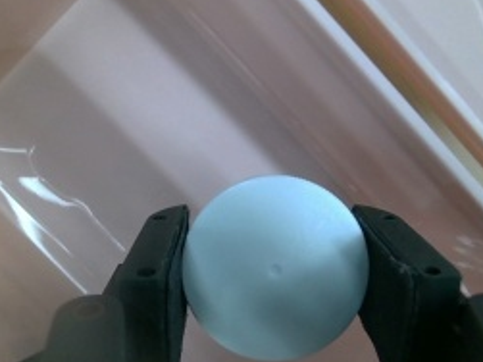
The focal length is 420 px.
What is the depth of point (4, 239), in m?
0.219
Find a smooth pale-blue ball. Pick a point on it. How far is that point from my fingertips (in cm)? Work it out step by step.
Where the fingertips would meet: pixel (265, 237), depth ≈ 11.2 cm
Smooth pale-blue ball: pixel (276, 257), depth ≈ 8.6 cm
Forward = object depth - fingertip depth = 8.6 - 11.2 = -2.6 cm
Right of the fingertips ≈ 0.0 cm
Down from the fingertips ≈ 0.2 cm
Distance = sqrt(forward^2 + right^2 + down^2) = sqrt((-2.6)^2 + 0.0^2 + 0.2^2) = 2.6 cm
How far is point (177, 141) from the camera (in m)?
0.221
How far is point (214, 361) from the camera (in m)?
0.242
